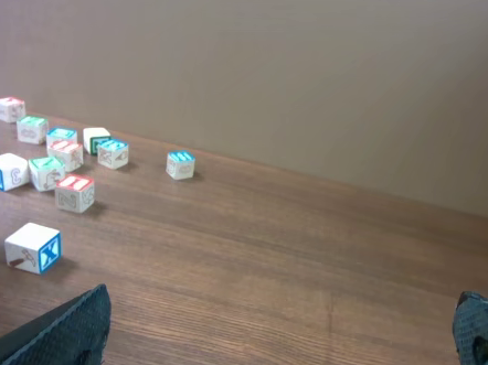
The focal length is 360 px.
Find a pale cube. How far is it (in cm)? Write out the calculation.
Pixel: (32, 245)
Endpoints: (26, 271), (39, 225)
Size in the image = sqrt((39 - 26)**2 + (271 - 225)**2) = 48 px
Actual size ~ 4.0 cm
Depth = focal length * actual size / size in the image = 360 * 4.0 / 48 = 30.0 cm
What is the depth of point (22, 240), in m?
0.304
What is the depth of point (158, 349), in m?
0.275
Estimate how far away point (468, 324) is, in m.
0.088
